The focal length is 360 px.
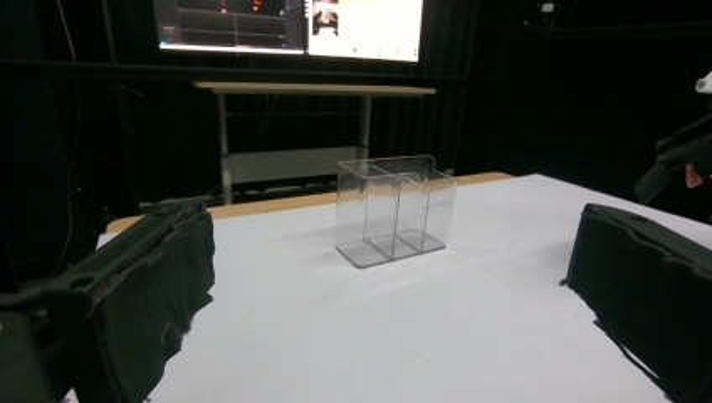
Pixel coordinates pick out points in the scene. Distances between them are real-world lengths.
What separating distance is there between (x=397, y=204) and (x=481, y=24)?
146.8 cm

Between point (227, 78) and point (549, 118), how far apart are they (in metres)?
1.202

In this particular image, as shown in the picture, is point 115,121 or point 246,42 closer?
point 246,42

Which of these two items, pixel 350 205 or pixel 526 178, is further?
pixel 526 178

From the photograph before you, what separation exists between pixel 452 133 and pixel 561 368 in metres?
2.584

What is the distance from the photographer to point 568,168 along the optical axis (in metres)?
1.361

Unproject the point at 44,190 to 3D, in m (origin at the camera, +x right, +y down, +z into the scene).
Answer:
(-1.012, -0.035, 1.177)

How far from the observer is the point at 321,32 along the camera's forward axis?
5.384 feet

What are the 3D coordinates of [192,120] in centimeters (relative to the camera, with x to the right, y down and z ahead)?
(-88.9, -44.5, 198.5)

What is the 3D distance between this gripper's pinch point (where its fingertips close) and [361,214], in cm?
25.2

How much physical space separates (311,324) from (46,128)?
4.318ft

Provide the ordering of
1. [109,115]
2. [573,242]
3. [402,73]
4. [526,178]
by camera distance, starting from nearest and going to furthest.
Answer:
[573,242] → [526,178] → [109,115] → [402,73]

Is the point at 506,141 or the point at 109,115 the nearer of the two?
the point at 506,141

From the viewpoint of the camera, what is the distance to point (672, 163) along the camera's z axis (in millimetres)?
370

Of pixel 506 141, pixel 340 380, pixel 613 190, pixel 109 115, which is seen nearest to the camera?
pixel 340 380

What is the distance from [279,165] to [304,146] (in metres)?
0.310

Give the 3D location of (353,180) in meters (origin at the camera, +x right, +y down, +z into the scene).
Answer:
(-0.001, -0.021, 0.367)

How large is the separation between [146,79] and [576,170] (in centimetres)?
146.6

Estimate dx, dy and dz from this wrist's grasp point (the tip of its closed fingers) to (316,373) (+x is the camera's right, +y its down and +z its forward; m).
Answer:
(-0.037, 0.111, 0.135)

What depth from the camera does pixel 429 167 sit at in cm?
44.6

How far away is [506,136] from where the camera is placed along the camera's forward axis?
5.089 feet

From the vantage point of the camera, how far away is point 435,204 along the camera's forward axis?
15.97 inches

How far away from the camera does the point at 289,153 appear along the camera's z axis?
185.8 cm

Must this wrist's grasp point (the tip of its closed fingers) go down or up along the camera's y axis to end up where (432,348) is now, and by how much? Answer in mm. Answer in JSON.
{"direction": "down", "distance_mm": 106}

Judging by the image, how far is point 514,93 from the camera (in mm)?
1507

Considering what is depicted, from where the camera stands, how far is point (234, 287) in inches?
13.18

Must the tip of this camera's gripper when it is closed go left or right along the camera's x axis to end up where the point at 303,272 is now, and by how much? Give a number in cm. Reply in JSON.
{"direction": "left", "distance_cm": 6.3}
